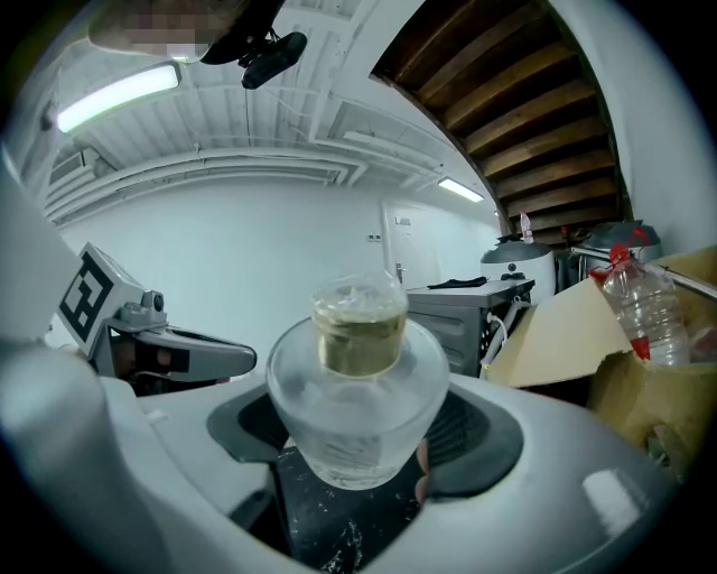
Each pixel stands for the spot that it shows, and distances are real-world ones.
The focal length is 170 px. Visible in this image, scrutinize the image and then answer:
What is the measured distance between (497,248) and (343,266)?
5.319 ft

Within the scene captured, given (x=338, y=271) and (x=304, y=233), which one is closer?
(x=304, y=233)

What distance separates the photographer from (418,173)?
6.788ft

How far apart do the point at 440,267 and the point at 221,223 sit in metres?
3.297

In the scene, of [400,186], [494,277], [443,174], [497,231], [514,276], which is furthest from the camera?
[497,231]

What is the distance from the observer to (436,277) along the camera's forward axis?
2806 millimetres

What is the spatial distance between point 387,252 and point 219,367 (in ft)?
7.813

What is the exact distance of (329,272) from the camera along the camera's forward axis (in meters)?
2.020

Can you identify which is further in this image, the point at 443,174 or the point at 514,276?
the point at 443,174

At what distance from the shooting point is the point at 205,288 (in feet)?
4.627

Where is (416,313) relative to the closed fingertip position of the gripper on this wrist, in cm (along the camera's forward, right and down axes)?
(46.8, 21.0, 4.8)

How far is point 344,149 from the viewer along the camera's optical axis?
5.297 feet

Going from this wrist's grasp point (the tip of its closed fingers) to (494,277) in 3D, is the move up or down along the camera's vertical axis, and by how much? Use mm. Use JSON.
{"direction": "up", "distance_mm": 103}

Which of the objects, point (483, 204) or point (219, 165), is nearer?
point (219, 165)

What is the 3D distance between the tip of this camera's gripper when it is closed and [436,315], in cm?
46.2

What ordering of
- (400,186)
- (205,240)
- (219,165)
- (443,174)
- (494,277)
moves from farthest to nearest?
1. (400,186)
2. (443,174)
3. (205,240)
4. (219,165)
5. (494,277)

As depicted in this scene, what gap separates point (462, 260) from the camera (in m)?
3.149

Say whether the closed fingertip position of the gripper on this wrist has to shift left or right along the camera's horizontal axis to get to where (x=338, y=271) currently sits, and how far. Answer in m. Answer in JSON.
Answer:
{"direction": "left", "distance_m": 0.239}

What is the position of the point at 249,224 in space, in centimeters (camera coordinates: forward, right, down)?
(161.5, -120.6, -66.2)

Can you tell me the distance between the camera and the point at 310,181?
6.284 ft

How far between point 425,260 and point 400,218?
0.812 metres

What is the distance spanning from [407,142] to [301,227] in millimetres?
1694

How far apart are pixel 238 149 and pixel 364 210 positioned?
1.666 metres

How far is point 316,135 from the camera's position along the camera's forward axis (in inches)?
50.14

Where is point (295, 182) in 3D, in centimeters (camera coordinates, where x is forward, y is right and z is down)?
(183.0, -78.5, -126.9)

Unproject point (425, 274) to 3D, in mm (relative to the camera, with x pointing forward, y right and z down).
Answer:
(2694, 1104, -178)

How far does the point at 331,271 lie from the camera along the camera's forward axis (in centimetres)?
202.8
